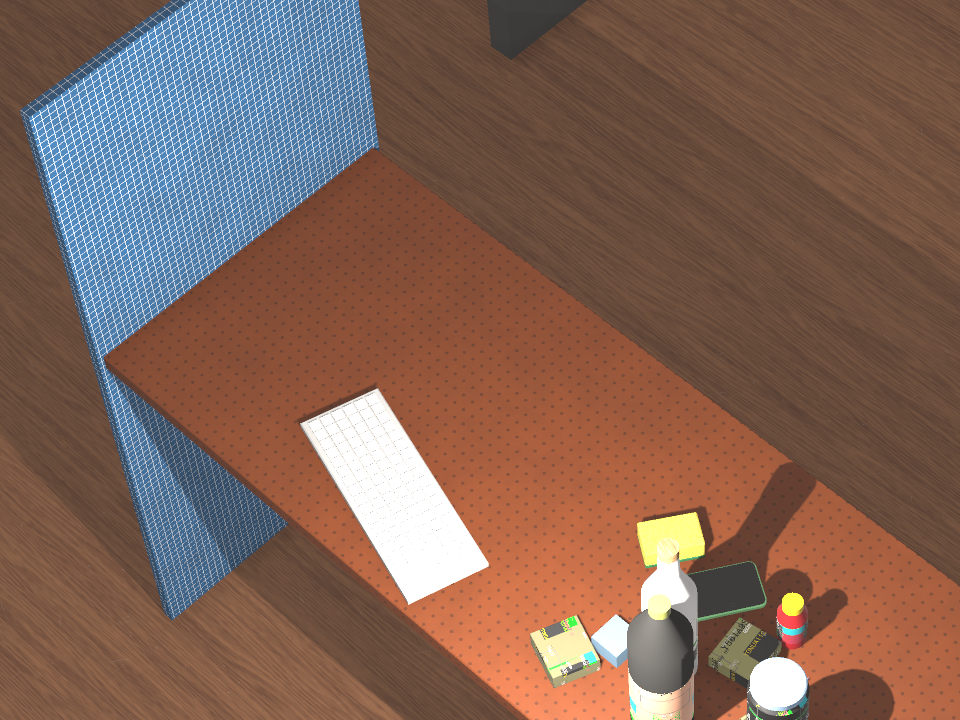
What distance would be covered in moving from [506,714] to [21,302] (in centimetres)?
130.1

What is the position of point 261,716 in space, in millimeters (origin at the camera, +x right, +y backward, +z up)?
(-371, -4921, -606)

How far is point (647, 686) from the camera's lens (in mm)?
3842

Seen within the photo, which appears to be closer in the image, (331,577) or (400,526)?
(400,526)

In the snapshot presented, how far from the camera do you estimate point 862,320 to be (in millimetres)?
5338

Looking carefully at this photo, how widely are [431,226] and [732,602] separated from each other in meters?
0.836

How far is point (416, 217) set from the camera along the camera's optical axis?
4.564m

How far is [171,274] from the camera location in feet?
14.587

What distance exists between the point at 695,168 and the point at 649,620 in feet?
6.420

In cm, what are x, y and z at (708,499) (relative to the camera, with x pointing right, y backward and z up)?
(33.2, -421.3, -20.3)

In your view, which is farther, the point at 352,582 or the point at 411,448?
the point at 352,582

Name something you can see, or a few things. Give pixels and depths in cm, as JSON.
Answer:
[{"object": "jar", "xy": [778, 691], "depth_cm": 384.2}, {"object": "keyboard", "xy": [394, 496], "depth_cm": 423.1}]

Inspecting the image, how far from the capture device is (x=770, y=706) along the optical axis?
12.577ft

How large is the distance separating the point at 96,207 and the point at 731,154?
1.743 metres

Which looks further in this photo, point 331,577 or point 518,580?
point 331,577

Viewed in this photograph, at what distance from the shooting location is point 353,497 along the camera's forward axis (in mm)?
4234

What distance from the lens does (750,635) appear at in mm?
4041

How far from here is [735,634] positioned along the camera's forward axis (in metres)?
4.044
